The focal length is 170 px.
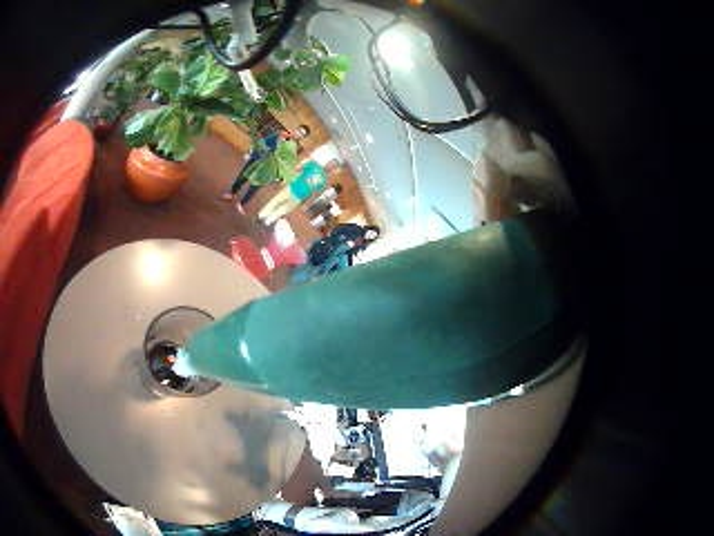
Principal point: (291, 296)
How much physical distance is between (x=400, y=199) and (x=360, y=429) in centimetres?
520.0

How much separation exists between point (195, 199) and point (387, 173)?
453.5cm

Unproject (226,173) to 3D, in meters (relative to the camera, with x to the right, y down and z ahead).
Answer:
(-1.366, -2.624, 2.877)

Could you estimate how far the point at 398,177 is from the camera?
3102 millimetres

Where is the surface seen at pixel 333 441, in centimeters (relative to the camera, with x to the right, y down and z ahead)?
(8.3, 28.3, 25.7)

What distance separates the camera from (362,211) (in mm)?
5448

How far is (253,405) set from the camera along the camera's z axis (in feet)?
1.495

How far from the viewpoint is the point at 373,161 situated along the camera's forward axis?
3.487 meters

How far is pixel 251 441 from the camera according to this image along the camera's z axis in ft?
1.251

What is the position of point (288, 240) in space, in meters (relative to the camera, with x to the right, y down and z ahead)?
(-0.021, -0.520, 1.473)

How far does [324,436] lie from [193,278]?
57.1cm

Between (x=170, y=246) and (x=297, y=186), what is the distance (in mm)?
2387

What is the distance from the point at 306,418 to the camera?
0.299m

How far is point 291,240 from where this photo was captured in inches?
57.57

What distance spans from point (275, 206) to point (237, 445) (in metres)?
3.064

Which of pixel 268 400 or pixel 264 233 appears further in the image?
pixel 264 233

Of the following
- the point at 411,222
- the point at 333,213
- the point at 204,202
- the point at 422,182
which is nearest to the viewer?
the point at 204,202

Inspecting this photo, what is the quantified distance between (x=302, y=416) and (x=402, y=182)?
4.938 metres

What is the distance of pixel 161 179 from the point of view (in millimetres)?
961

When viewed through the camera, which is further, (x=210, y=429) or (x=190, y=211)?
(x=190, y=211)

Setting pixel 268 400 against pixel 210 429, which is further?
pixel 268 400

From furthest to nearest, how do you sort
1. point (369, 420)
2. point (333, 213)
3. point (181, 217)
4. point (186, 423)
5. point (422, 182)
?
1. point (333, 213)
2. point (422, 182)
3. point (181, 217)
4. point (186, 423)
5. point (369, 420)

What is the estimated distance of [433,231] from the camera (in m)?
3.103
